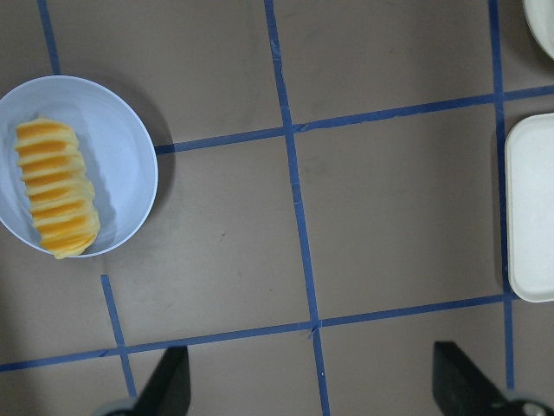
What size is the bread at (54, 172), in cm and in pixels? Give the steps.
Physical size ≈ 15.3 cm
Edge pixels: (40, 117), (75, 255)
Size in pixels = √((75 − 40)² + (255 − 117)²) = 142 px
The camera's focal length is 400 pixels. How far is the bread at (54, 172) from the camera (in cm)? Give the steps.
Distance = focal length × physical size ÷ size in pixels = 400 × 15.3 ÷ 142 = 43.1 cm
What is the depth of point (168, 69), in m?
0.447
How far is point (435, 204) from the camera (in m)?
0.474
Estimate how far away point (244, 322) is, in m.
0.503
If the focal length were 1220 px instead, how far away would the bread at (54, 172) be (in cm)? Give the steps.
Distance = focal length × physical size ÷ size in pixels = 1220 × 15.3 ÷ 142 = 131.5 cm
